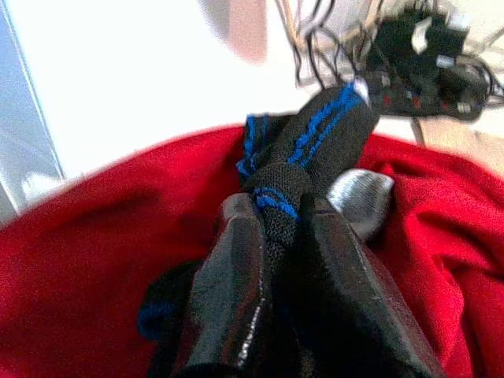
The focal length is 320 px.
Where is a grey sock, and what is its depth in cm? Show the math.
Position in the image: (359, 201)
Opposite edges: (344, 172), (385, 219)
Size in pixels = sqrt((385 - 344)^2 + (219 - 172)^2) = 62 px
Real size ≈ 2.2 cm
Distance = focal length * real size / size in pixels = 320 * 2.2 / 62 = 11.4 cm
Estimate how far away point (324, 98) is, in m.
0.124
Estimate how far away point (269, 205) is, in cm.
8.2
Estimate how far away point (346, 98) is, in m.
0.125
